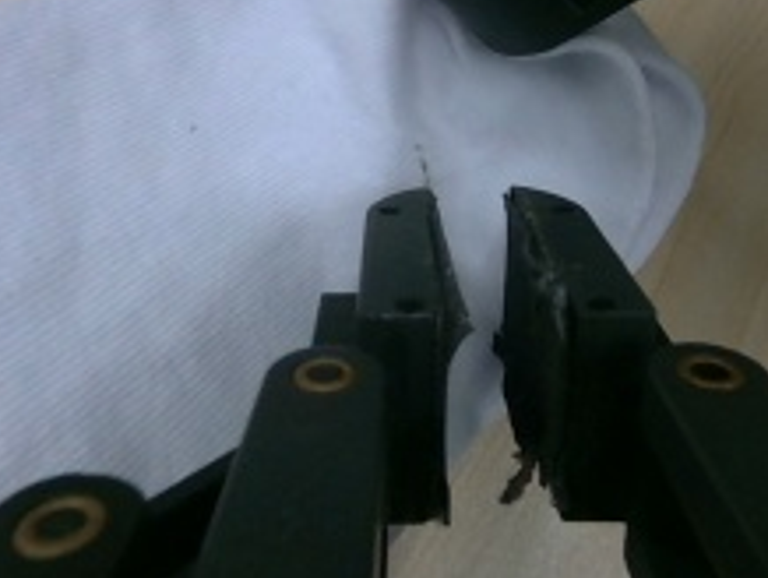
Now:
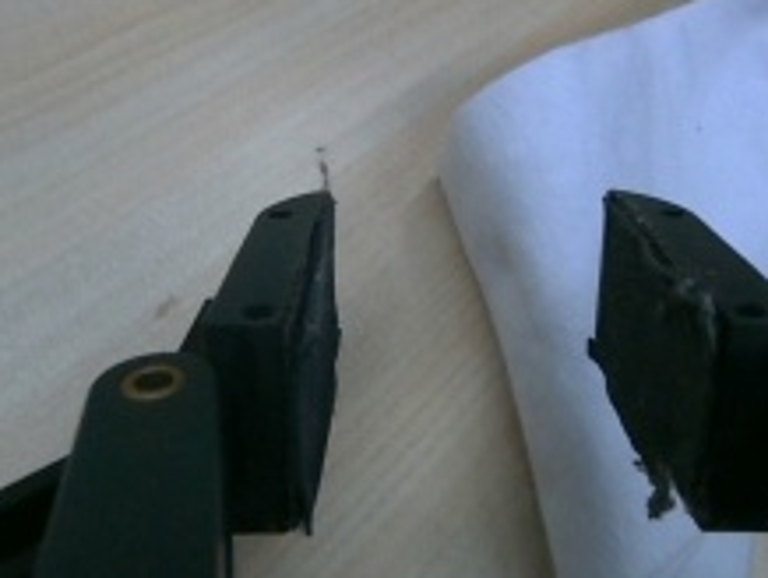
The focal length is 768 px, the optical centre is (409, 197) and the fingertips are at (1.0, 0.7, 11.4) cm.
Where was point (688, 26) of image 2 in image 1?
out of view
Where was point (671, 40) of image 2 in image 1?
out of view
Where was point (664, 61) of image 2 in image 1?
[115, 30]
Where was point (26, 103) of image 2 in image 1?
out of view
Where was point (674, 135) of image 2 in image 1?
[144, 142]
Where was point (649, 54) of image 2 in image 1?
[78, 22]
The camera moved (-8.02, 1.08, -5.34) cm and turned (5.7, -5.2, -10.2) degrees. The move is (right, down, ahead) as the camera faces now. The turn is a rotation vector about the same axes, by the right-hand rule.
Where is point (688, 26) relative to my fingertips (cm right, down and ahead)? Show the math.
Same point in image 1: out of view, so can't triangulate
Estimated depth ≈ 16.6 cm
Right of the camera = (x - centre x) * depth / focal length = (688 - 409) * 16.6 / 768 = 6.0 cm
Down from the camera = (y - centre y) * depth / focal length = (26 - 197) * 16.6 / 768 = -3.7 cm
From the fingertips = (right, down, depth) - fingertips = (6.0, -3.7, 16.6) - (1.0, 0.7, 11.4) = (5.0, -4.4, 5.2) cm
Between the fingers? no
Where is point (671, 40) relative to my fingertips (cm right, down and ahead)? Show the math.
Same point in image 1: out of view, so can't triangulate
Estimated depth ≈ 16.3 cm
Right of the camera = (x - centre x) * depth / focal length = (671 - 409) * 16.3 / 768 = 5.6 cm
Down from the camera = (y - centre y) * depth / focal length = (40 - 197) * 16.3 / 768 = -3.3 cm
From the fingertips = (right, down, depth) - fingertips = (5.6, -3.3, 16.3) - (1.0, 0.7, 11.4) = (4.6, -4.0, 4.9) cm
Between the fingers? no
